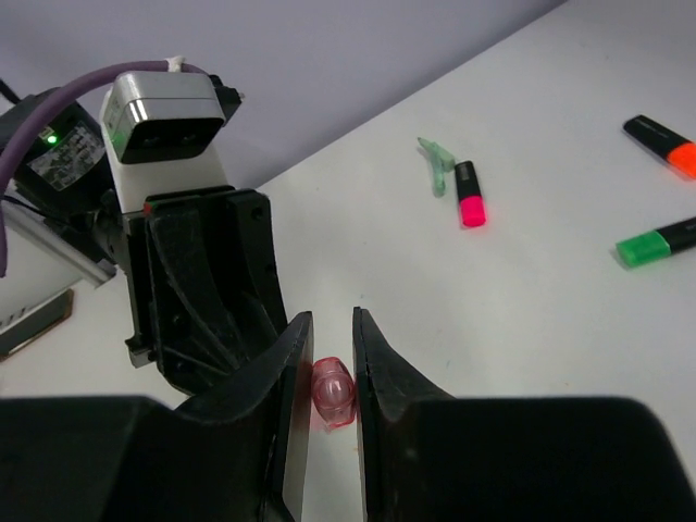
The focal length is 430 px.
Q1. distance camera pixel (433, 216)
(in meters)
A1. roughly 0.516 m

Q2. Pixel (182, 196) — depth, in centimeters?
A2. roughly 21.7 cm

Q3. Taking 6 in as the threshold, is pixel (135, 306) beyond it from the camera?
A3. yes

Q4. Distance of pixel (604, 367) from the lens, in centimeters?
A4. roughly 33.5 cm

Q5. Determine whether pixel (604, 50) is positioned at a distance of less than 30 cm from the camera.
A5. no

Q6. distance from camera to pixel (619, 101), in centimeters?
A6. roughly 49.8 cm

